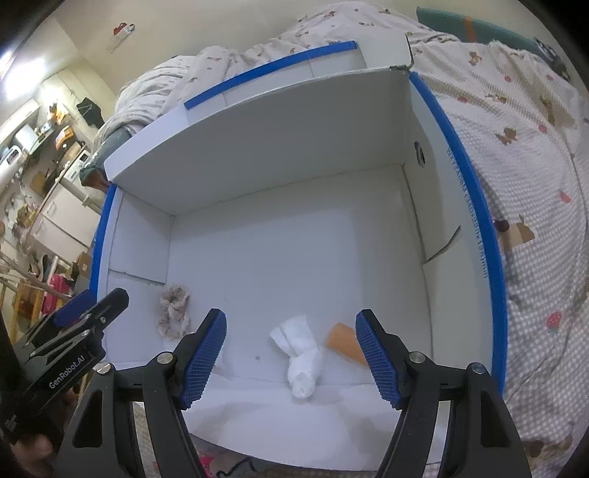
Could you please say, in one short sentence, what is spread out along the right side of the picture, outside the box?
It is a pale cloth printed with small animals and red shapes.

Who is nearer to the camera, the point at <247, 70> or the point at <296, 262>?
the point at <296, 262>

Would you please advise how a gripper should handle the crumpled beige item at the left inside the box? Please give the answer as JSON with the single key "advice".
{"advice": "It looks soft, so pinch a raised fold gently and lift it slowly, keeping clear of the box wall."}

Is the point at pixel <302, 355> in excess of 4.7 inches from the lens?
yes

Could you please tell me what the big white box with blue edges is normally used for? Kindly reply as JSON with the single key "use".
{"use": "storing or carrying things"}

